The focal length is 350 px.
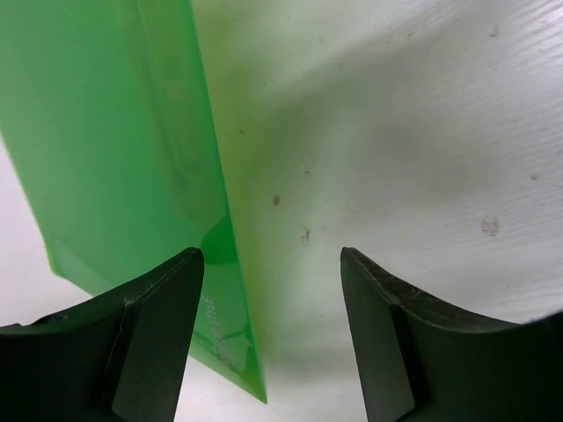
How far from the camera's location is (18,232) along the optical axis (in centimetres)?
32.9

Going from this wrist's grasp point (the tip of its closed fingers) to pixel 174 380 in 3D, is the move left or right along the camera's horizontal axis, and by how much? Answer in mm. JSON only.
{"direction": "left", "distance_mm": 30}

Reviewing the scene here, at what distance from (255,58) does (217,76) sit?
0.091ft

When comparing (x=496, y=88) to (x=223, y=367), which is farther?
(x=223, y=367)

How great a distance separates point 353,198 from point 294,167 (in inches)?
1.48

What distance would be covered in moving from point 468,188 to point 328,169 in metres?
0.068

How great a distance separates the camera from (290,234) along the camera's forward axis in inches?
7.78

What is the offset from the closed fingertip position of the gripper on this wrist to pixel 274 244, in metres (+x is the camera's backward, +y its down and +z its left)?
(-0.054, 0.001, 0.000)

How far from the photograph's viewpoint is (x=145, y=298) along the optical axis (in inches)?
3.51

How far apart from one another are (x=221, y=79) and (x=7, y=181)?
264 mm

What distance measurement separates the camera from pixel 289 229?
0.198 meters

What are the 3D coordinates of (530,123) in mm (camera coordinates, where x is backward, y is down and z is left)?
(-143, -39, -103)

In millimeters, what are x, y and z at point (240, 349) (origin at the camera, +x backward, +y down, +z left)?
(-204, 79, 26)

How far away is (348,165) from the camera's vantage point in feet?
0.587

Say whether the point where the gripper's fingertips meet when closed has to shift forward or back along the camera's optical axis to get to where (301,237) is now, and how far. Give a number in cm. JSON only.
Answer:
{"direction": "forward", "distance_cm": 4.6}

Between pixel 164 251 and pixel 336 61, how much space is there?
0.149m

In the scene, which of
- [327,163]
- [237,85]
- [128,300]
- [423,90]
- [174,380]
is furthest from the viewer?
[237,85]

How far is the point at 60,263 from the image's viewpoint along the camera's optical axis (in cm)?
29.8

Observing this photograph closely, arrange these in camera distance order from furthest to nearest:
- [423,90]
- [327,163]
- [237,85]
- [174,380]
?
[237,85]
[327,163]
[423,90]
[174,380]

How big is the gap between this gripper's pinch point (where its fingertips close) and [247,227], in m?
0.064

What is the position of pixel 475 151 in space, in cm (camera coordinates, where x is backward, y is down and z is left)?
(-15.3, -2.9, -8.6)

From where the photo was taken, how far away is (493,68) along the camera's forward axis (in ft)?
0.482

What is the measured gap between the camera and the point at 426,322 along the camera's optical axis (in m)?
0.066

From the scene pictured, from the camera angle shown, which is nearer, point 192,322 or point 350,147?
point 192,322

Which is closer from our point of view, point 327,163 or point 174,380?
point 174,380

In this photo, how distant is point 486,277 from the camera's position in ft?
0.511

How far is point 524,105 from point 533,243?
0.193ft
